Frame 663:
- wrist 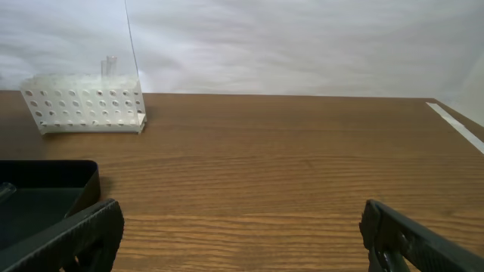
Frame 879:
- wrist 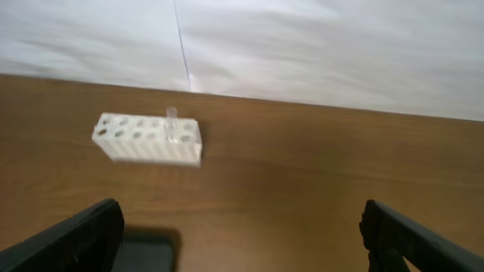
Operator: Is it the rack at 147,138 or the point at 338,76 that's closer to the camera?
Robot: The rack at 147,138 is closest.
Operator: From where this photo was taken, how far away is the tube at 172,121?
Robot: Looks like 44.3 centimetres.
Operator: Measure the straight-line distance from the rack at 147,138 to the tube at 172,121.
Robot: It comes to 5.0 centimetres.
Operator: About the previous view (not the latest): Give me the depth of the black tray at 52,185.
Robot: Depth: 33.0 centimetres.
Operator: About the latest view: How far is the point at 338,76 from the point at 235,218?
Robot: That's roughly 34.9 centimetres.
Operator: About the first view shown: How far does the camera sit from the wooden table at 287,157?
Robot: Approximately 41.6 centimetres.
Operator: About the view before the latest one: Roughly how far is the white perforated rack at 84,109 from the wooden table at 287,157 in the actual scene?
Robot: roughly 36.7 centimetres
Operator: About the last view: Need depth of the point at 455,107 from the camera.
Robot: Maybe 55.0 centimetres.
